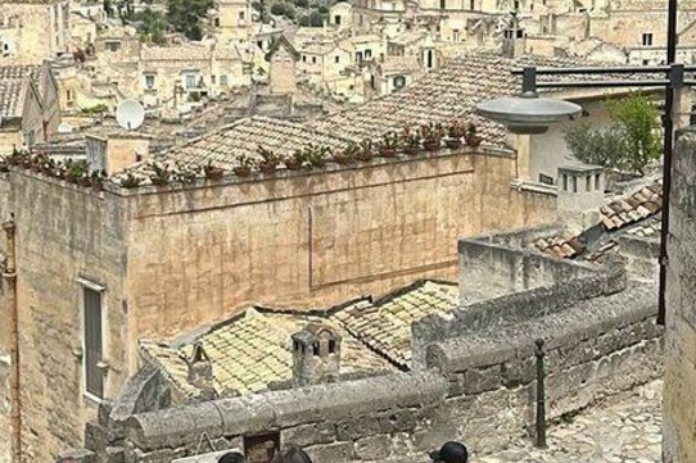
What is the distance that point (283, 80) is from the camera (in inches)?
2297

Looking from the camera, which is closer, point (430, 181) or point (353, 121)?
point (430, 181)

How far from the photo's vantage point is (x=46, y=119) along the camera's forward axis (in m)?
35.7

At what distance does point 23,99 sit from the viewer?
3100 cm

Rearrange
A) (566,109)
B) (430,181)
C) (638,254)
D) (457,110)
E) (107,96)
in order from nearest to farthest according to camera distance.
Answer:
1. (566,109)
2. (638,254)
3. (430,181)
4. (457,110)
5. (107,96)

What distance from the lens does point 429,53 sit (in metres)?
79.6

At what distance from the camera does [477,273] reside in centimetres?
1389

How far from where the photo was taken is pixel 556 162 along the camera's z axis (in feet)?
54.2

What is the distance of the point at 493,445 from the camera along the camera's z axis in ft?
31.1

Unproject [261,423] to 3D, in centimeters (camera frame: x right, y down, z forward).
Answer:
(-48, 106, 822)

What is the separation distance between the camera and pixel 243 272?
13.9m

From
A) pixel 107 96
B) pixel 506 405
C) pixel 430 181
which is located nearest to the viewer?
pixel 506 405

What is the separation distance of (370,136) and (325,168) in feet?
16.4

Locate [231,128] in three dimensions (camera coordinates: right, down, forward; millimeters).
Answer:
(-1515, -1340, 19423)

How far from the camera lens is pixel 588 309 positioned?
33.9ft

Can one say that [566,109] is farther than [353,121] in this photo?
No

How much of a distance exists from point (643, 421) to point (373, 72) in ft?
207

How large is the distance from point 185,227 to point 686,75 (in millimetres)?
8534

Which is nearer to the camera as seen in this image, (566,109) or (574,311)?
(566,109)

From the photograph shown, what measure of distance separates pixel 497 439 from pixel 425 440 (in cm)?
73

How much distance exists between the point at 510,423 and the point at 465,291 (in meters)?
4.57

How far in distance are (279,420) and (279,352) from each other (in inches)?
183

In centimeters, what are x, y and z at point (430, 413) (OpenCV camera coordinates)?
(50, 109, 897)
